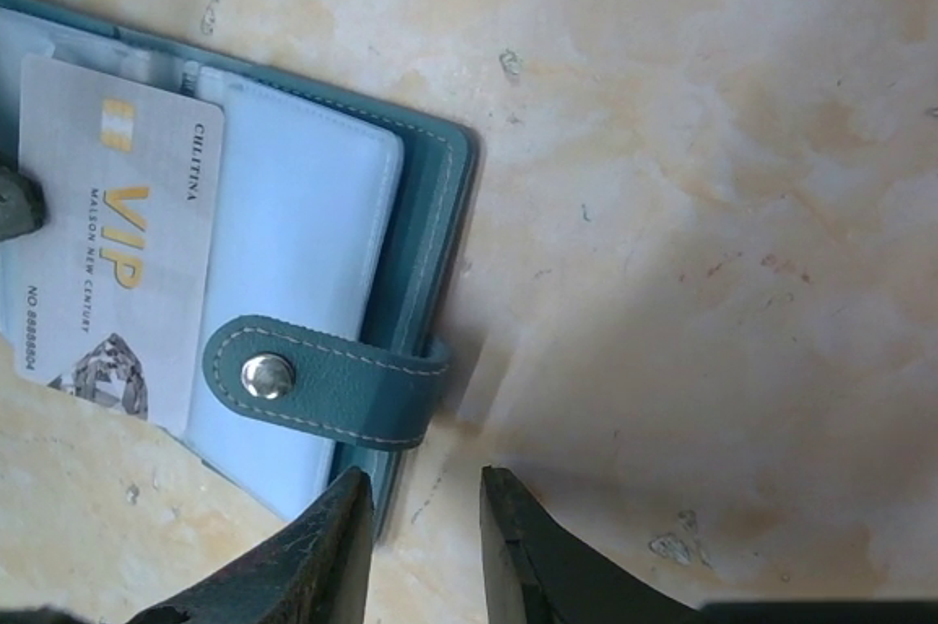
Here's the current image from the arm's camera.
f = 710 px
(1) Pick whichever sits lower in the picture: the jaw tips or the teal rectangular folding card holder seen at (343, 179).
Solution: The jaw tips.
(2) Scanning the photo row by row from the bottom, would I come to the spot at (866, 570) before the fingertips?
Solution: Yes.
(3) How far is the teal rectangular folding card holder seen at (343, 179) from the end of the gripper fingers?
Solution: 6.4 cm.
